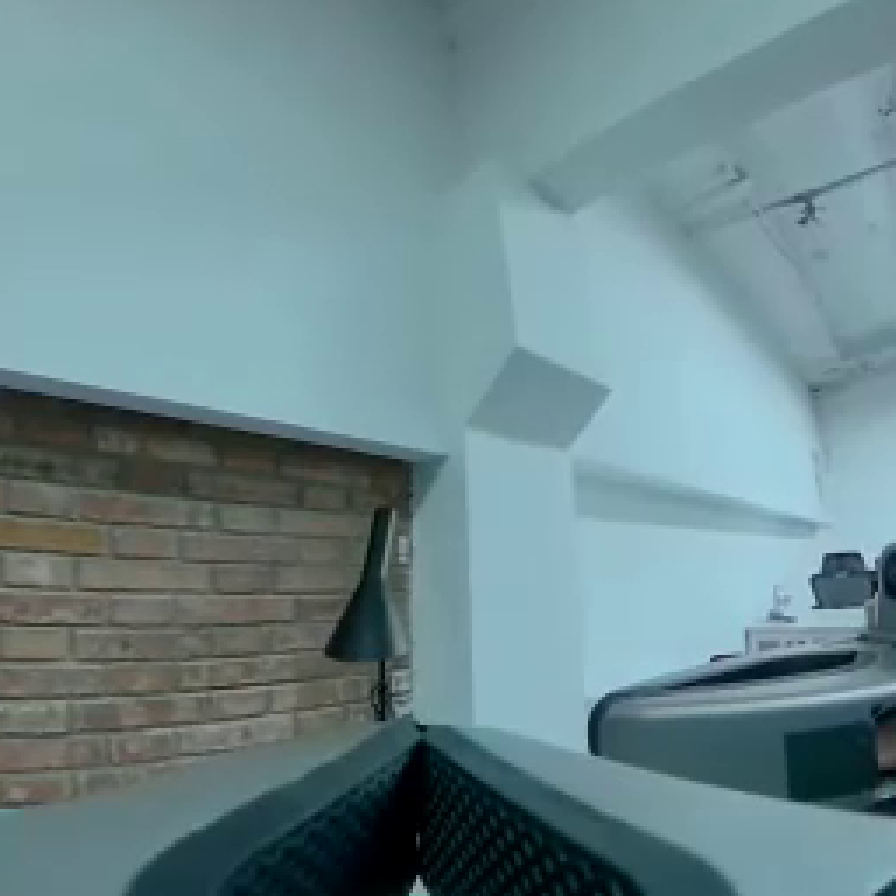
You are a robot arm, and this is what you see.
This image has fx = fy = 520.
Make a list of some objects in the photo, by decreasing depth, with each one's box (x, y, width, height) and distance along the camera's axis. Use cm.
- black office chair: [808, 550, 67, 59]; 336.3 cm
- black desk lamp: [326, 508, 80, 213]; 78.6 cm

